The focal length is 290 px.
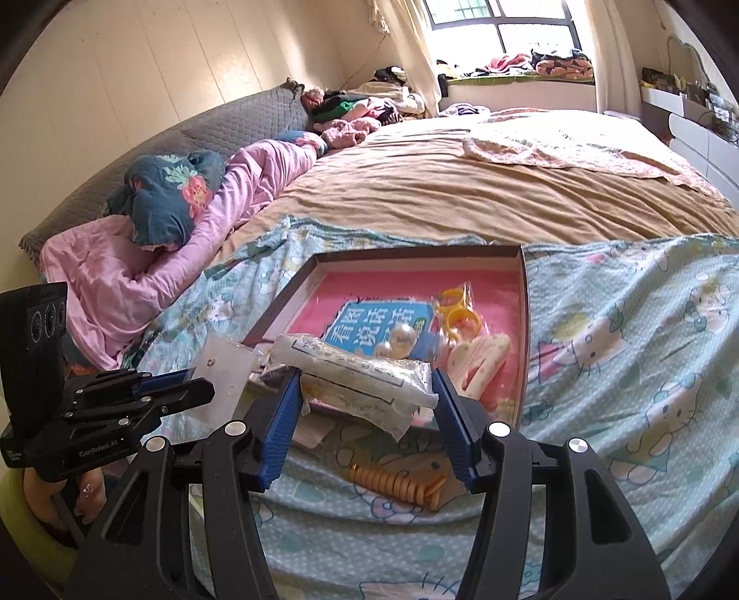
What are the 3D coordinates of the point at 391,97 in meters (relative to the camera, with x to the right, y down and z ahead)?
(0.201, -1.638, 1.805)

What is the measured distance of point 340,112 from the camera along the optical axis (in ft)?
5.566

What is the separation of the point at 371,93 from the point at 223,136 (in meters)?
1.292

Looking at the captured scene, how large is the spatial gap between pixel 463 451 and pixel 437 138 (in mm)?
1146

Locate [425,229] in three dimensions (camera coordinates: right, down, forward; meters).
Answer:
(0.100, -0.127, 0.464)

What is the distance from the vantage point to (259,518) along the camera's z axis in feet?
0.595

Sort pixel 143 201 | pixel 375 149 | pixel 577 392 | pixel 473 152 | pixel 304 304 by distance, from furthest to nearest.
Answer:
pixel 375 149
pixel 473 152
pixel 143 201
pixel 304 304
pixel 577 392

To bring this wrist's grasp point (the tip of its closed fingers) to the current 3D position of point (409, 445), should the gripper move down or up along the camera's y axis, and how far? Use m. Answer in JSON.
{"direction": "down", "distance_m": 0.080}

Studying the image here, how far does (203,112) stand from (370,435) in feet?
6.652

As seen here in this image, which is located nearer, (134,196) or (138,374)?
(138,374)

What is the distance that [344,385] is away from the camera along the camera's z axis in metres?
0.109

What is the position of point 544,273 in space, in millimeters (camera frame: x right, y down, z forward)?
(211, -36, 287)

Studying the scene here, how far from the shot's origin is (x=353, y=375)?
107mm

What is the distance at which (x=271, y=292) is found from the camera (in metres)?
0.462

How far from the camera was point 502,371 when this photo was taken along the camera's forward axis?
8.93 inches

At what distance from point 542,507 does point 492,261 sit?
272mm

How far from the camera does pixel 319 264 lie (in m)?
0.438

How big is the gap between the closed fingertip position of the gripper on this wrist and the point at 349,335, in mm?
196

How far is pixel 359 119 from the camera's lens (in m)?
1.515

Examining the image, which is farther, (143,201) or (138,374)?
(143,201)

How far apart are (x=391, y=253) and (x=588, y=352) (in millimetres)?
270

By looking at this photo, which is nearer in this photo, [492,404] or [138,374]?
[138,374]

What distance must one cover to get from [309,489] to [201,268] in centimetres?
66.9

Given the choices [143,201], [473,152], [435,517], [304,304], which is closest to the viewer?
[435,517]

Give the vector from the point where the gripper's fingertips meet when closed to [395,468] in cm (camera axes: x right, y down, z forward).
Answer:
(2.2, 9.6, 7.1)

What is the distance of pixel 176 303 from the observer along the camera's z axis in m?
0.554

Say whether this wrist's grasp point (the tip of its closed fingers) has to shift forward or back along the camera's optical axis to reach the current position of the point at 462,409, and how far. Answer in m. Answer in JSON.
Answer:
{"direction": "back", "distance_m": 0.041}
